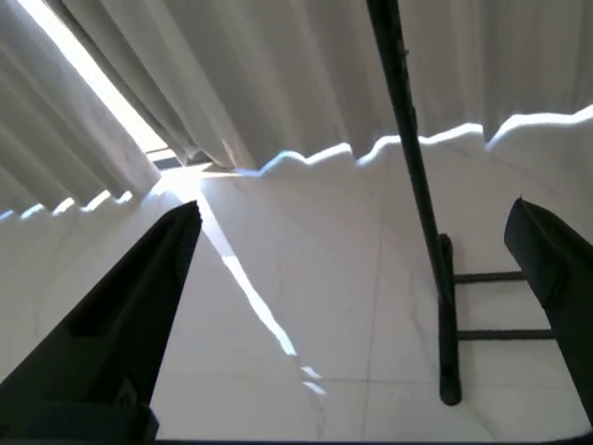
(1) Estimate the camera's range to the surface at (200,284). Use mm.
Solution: 1212 mm
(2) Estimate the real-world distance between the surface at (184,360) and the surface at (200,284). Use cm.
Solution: 24.0 cm
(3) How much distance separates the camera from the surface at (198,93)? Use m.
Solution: 1.331 m
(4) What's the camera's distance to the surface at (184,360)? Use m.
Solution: 1.038 m
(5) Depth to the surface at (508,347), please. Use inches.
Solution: 30.2 in
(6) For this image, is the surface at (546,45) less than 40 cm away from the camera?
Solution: No
